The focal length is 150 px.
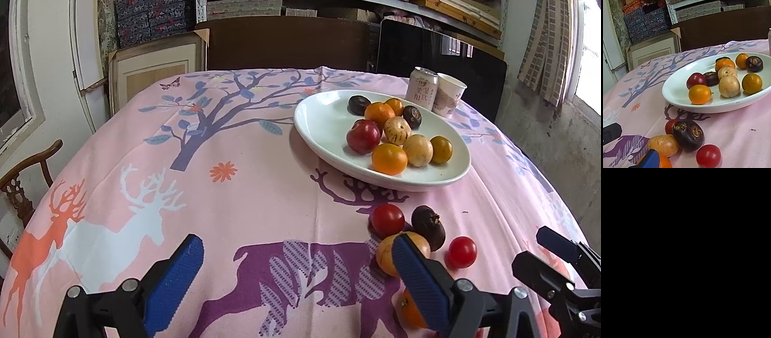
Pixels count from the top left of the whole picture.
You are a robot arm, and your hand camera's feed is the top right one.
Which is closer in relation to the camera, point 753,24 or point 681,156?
point 681,156

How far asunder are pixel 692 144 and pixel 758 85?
15.0 centimetres

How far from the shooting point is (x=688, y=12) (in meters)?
1.269

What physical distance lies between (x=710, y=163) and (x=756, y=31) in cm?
114.5

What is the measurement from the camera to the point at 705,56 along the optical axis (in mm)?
556

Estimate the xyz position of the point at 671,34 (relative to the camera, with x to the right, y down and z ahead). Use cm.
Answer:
(-15.2, -44.2, 131.5)

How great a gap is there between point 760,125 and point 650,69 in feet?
1.744

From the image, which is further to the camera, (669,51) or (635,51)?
(635,51)

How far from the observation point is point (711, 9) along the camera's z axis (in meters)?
1.187

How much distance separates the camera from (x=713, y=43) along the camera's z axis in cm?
123.6

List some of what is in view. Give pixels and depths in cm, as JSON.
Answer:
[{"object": "small red tomato", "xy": [708, 156], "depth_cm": 15.7}, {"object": "white oval plate", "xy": [678, 95], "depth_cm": 33.1}, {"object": "yellow-orange fruit", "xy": [663, 145], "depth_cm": 18.3}]

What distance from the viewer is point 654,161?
0.100 m

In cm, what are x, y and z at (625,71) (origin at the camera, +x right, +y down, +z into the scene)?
(-69.6, -15.7, 163.8)

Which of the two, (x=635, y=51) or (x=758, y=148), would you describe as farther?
(x=635, y=51)

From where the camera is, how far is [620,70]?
157.2cm

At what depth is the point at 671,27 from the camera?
135.5cm

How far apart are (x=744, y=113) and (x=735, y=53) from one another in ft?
0.765

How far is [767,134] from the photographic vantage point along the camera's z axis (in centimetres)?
17.6
